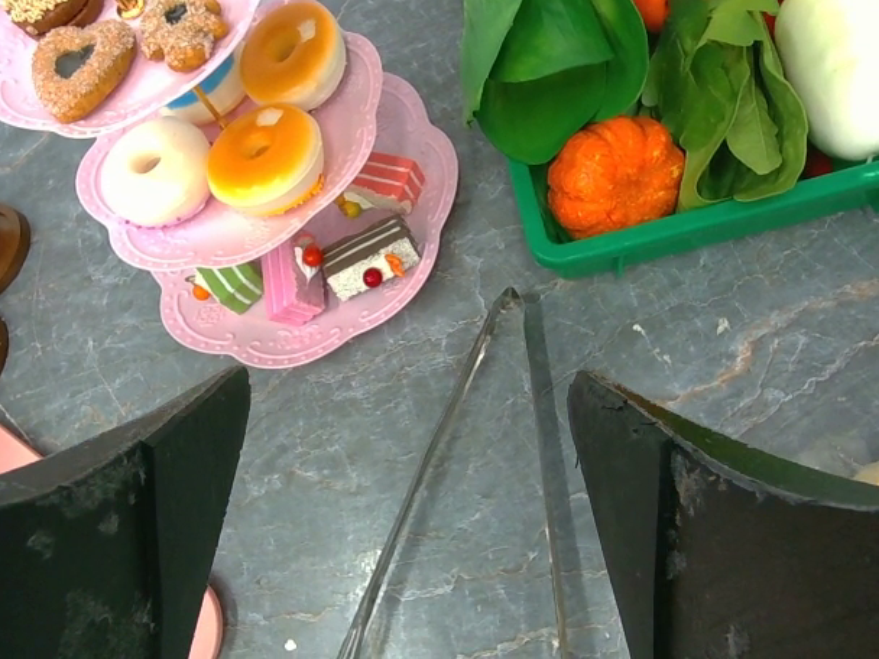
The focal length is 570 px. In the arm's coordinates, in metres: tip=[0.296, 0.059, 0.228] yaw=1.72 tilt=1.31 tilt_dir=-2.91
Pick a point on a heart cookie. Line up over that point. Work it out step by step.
Heart cookie: at (80, 65)
Where the gripper would land: (512, 481)
Gap right in the picture ≈ -0.148 m
Gap up in the picture ≈ 0.157 m
Picture right, in the arm's axes = (cos(yaw), sin(yaw)) = (cos(1.72), sin(1.72)) = (-0.149, 0.989)
Picture up, in the arm's axes = (-sin(yaw), cos(yaw)) = (-0.989, -0.149)
Move = gap right * picture right + gap up * picture up = -0.148 * (-0.149, 0.989) + 0.157 * (-0.989, -0.149) = (-0.133, -0.170) m
New position = tip + move = (0.296, 0.059) + (-0.133, -0.170) = (0.163, -0.111) m
Distance to move = sqrt((-0.133)^2 + (-0.170)^2) = 0.216 m
Lined up before the move (within 0.02 m)? 0.216 >= 0.02, so no
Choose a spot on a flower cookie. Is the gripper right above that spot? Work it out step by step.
Flower cookie: at (182, 26)
Where the gripper would land: (512, 481)
Gap right in the picture ≈ -0.100 m
Gap up in the picture ≈ 0.168 m
Picture right, in the arm's axes = (cos(yaw), sin(yaw)) = (cos(1.72), sin(1.72)) = (-0.149, 0.989)
Picture up, in the arm's axes = (-sin(yaw), cos(yaw)) = (-0.989, -0.149)
Move = gap right * picture right + gap up * picture up = -0.100 * (-0.149, 0.989) + 0.168 * (-0.989, -0.149) = (-0.151, -0.124) m
New position = tip + move = (0.296, 0.059) + (-0.151, -0.124) = (0.145, -0.065) m
Distance to move = sqrt((-0.151)^2 + (-0.124)^2) = 0.195 m
Lined up (within 0.02 m)? 0.195 >= 0.02, so no
